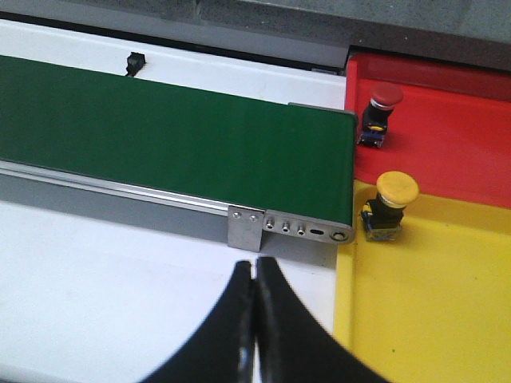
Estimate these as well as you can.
### which is nearer, the red tray seen at column 448, row 139 or the yellow button seen at column 398, row 189
yellow button

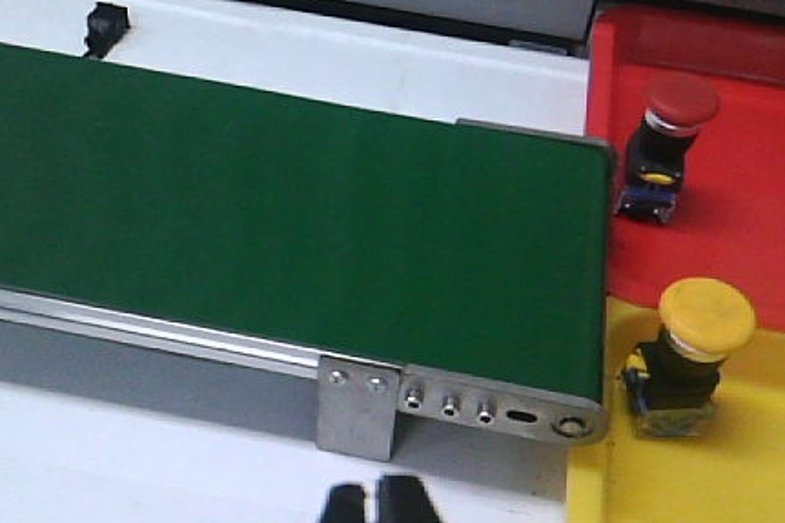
### which is nearer, the red button seen at column 680, row 99 or the yellow button seen at column 709, row 317
yellow button

